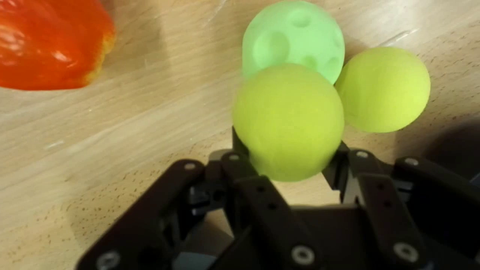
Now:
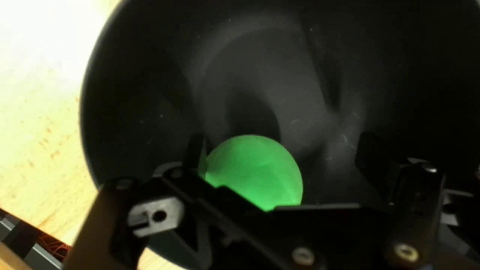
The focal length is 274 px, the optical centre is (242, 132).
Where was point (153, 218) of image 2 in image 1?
on the gripper
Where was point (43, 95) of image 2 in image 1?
[26, 230]
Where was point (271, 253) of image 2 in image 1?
on the gripper
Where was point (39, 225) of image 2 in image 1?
out of view
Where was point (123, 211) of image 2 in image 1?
on the gripper
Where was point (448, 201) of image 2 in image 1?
on the gripper
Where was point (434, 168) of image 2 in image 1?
on the gripper
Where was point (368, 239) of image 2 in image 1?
on the gripper
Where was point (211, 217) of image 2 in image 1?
on the gripper
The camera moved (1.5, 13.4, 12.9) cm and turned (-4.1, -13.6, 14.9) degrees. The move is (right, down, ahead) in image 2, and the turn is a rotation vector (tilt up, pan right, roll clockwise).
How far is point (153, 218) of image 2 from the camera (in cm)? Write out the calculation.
Same point in image 1: it moves with the camera, so can't triangulate
Depth ~ 10.5 cm
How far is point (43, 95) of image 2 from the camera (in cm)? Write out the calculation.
Same point in image 1: (26, 230)
Lens distortion: small
Without the rotation = (26, 230) rotated by (4.1, 13.6, -14.9) degrees = (143, 234)
Shift in y = 234 - 95 = 139 px
Pixels from centre = 234 - 132 = 102 px
Depth = (focal length * move down - pixels from centre * move ahead) / shift = (274 * 13.4 - 102 * 12.9) / 139 = (3671.6 - 1315.8) / 139 = 2355.8 / 139 = 16.9 cm
